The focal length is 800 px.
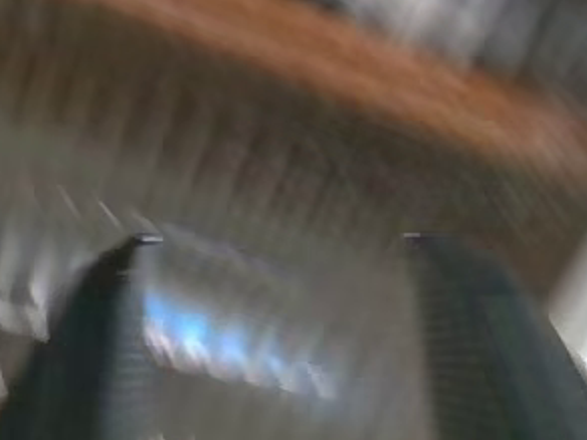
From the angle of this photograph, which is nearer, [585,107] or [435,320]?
[435,320]

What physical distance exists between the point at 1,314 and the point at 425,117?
98mm

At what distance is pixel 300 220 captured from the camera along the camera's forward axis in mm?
157

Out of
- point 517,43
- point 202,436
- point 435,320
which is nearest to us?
point 435,320

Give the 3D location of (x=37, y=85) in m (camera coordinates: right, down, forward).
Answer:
(-0.048, -0.025, 0.144)

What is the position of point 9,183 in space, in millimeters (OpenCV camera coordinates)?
(-57, -7, 154)

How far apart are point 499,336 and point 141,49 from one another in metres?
0.085

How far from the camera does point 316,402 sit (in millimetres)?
177

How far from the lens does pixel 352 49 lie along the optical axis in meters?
0.140

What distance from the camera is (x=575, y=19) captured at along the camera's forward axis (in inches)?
5.35

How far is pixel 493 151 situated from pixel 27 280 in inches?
3.84

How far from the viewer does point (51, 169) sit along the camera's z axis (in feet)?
0.501

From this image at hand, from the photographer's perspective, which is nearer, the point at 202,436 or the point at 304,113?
the point at 304,113

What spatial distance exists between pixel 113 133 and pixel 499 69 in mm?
71

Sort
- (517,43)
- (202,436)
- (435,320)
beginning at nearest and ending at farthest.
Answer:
(435,320) → (517,43) → (202,436)

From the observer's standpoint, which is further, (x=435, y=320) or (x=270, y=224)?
(x=270, y=224)

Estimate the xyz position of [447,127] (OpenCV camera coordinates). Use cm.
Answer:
(2.7, -1.7, 14.6)

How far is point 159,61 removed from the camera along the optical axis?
0.465 feet

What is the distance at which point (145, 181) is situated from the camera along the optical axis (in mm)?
154

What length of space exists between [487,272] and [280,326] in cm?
7.8

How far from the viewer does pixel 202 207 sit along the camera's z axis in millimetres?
156

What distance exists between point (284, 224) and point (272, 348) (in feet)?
0.100

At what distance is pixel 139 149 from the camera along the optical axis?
0.150 meters
